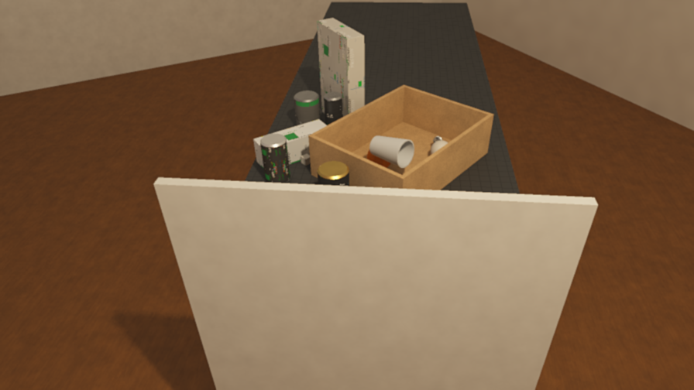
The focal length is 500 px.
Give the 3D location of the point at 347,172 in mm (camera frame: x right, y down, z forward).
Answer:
(1, -53, 1161)

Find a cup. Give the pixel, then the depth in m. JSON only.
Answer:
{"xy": [392, 148], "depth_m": 1.220}

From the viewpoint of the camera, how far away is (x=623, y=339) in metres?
1.795

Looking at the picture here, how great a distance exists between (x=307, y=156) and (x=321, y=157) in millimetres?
113

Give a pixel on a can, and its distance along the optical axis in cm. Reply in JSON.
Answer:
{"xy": [307, 107], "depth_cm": 147.7}

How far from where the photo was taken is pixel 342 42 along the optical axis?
1.366 meters

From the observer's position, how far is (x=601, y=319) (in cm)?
186.6

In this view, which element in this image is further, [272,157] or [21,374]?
[21,374]

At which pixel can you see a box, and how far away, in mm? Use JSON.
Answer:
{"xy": [341, 63], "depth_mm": 1408}

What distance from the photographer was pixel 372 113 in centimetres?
143.0

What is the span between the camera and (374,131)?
1.475 meters

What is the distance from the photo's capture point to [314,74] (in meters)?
1.896

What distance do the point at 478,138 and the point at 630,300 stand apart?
1.108 metres

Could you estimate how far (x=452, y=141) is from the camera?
123.6 centimetres

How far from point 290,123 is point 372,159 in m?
0.390

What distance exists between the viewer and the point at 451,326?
0.997 meters

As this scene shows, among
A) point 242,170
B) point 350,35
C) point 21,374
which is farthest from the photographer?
point 242,170

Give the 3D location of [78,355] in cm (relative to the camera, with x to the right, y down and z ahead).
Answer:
(-95.5, 57.2, 179.2)

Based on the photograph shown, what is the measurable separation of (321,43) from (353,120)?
0.938 feet

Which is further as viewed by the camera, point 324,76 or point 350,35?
point 324,76
